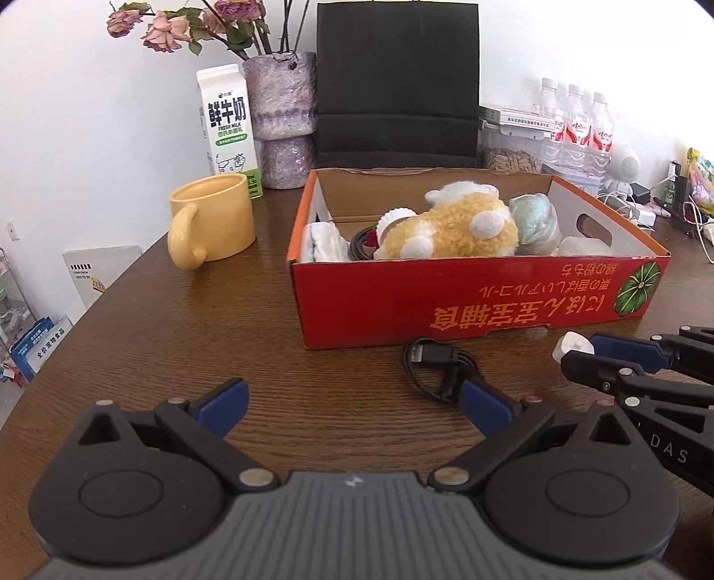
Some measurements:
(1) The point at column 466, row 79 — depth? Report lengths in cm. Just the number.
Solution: 40.9
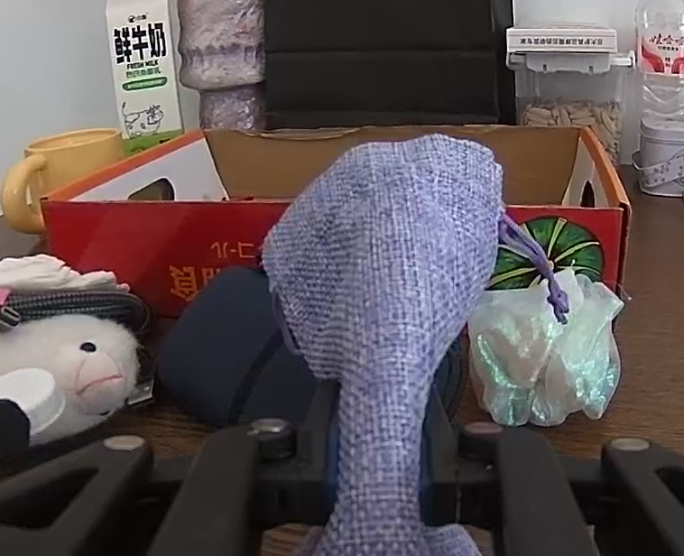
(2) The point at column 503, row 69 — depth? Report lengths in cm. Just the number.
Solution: 61.9
